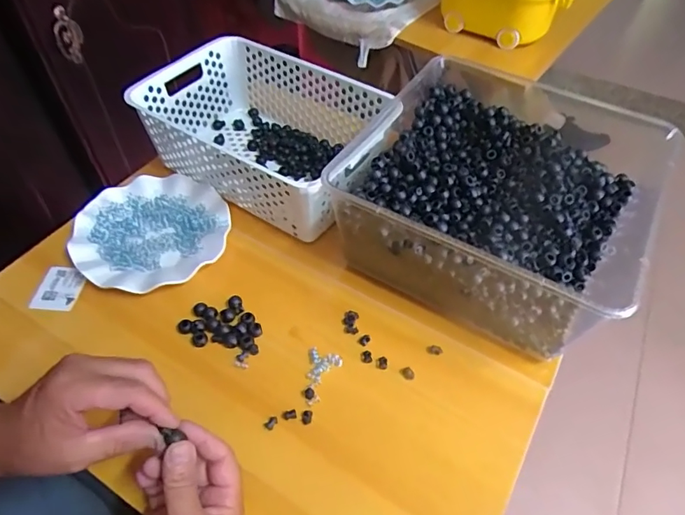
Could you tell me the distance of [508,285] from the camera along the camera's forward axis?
48.8cm

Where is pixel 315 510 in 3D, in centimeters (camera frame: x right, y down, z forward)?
(-2.3, 22.0, 41.6)

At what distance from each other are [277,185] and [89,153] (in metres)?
0.58

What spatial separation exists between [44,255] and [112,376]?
31.2 centimetres

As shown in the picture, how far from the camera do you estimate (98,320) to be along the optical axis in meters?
0.54

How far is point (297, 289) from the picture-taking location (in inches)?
22.58

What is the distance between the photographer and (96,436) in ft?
1.12

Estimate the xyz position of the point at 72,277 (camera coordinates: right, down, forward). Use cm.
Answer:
(-31.9, 2.4, 56.7)

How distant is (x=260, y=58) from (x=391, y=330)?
43.6 centimetres

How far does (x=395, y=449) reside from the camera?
0.45 meters

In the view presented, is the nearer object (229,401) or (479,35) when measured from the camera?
(229,401)

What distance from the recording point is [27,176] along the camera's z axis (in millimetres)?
890

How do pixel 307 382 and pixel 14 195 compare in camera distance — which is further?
pixel 14 195

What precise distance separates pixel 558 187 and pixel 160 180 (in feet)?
1.64

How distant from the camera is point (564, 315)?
513 millimetres

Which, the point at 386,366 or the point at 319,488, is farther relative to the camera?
the point at 386,366

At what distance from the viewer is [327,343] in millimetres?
516

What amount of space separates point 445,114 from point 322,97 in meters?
0.18

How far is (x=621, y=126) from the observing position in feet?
4.63

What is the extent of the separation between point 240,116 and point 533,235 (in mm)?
483

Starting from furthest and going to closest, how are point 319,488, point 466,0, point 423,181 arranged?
point 466,0 → point 423,181 → point 319,488

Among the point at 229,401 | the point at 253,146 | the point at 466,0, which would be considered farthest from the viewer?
the point at 466,0

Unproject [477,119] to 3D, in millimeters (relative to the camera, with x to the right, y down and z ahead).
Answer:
(172, -176, 613)
